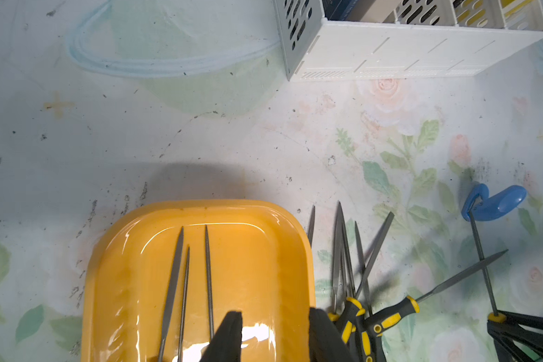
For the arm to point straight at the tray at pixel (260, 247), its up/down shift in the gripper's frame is 87 mm down.
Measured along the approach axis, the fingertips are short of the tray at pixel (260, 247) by 133 mm.
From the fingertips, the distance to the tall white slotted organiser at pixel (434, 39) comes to 313 mm.
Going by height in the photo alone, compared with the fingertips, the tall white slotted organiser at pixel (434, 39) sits higher.
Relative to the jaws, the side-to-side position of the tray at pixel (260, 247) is 16 mm left.
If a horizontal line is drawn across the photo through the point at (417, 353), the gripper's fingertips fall above it.
